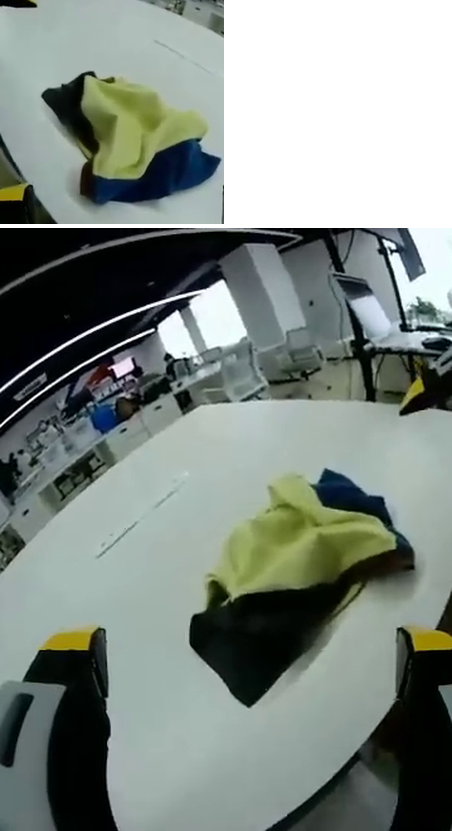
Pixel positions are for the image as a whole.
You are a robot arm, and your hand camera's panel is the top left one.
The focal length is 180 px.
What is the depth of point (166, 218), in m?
0.214
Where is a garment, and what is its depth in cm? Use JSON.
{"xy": [131, 137], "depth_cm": 24.1}
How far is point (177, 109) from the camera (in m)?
0.383
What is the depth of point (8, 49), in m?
0.445
